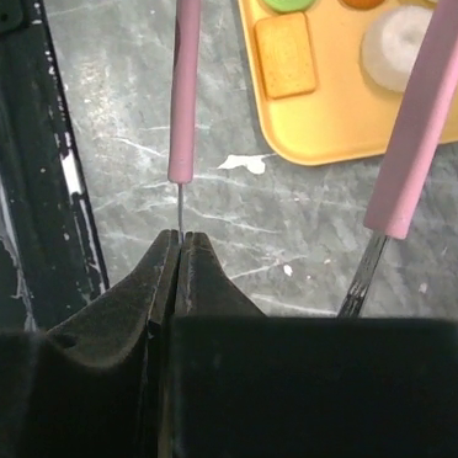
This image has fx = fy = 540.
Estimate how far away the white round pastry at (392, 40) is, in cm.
33.8
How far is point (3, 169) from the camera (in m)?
0.415
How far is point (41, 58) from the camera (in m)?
0.410
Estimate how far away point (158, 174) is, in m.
0.401
